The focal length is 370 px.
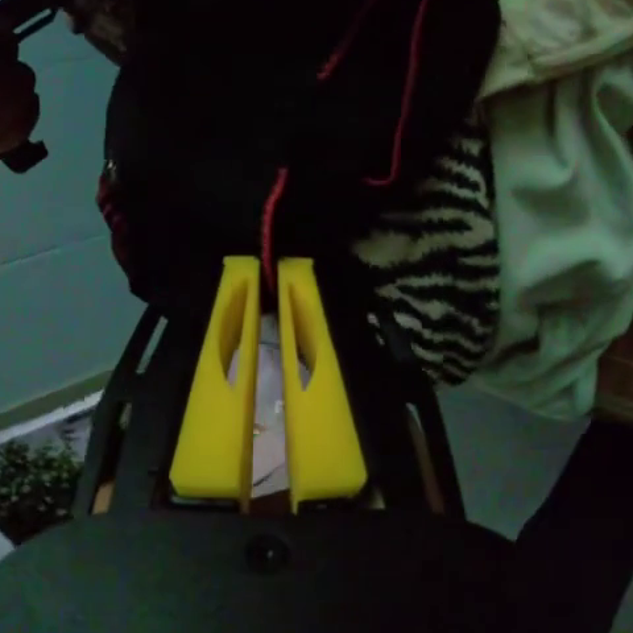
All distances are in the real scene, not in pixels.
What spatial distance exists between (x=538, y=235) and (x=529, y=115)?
0.10 metres

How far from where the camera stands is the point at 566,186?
24.2 centimetres

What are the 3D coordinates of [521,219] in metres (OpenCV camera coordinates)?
(0.168, -0.073, 0.268)

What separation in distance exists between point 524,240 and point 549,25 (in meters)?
0.17

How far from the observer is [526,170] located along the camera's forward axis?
248mm

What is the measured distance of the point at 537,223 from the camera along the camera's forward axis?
0.27 metres

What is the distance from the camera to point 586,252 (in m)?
0.26

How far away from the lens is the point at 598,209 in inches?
9.88

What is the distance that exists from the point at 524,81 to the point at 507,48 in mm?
26

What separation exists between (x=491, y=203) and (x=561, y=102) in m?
0.10

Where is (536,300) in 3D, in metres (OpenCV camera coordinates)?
(0.199, -0.010, 0.303)

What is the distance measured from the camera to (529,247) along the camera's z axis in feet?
0.90

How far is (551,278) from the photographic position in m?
0.28

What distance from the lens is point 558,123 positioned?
9.03 inches

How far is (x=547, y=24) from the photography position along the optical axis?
0.582 feet

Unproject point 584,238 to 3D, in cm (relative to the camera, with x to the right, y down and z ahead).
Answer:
(22.7, -5.8, 26.0)
